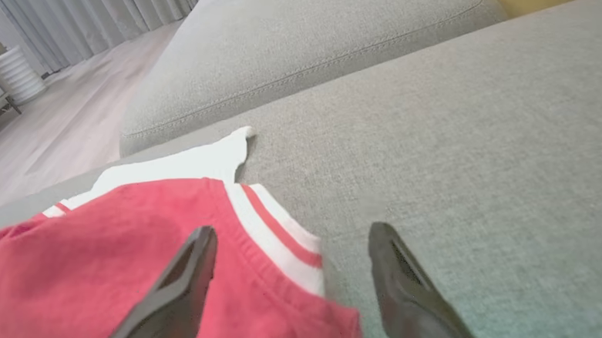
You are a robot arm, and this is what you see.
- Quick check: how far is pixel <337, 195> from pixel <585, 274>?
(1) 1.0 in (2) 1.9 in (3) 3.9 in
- 3
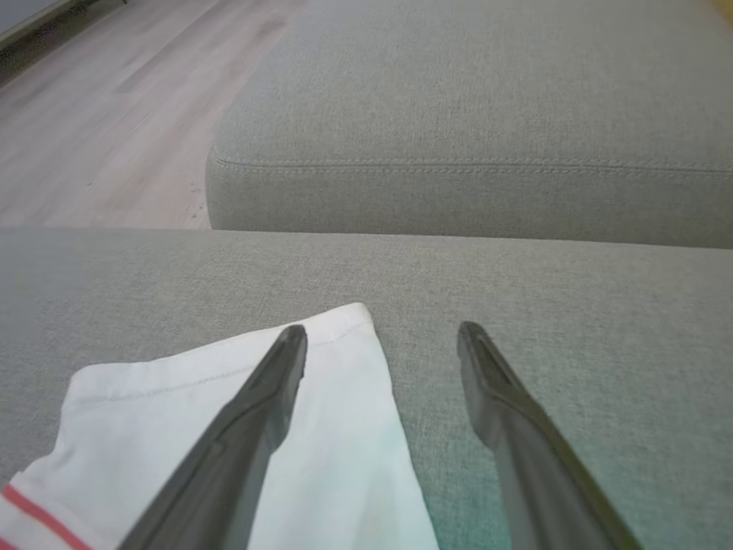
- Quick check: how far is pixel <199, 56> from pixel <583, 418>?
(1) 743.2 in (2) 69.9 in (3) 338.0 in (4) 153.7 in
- 2
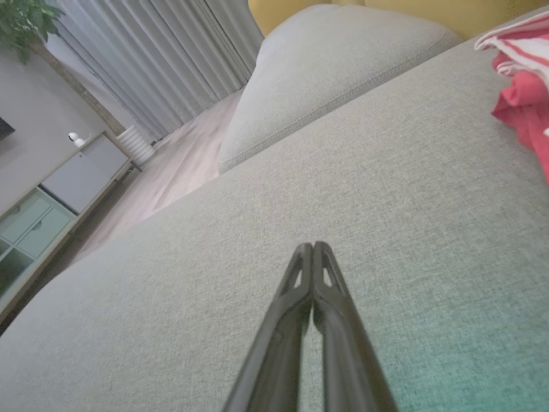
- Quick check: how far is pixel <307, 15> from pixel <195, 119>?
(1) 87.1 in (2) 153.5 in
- 1
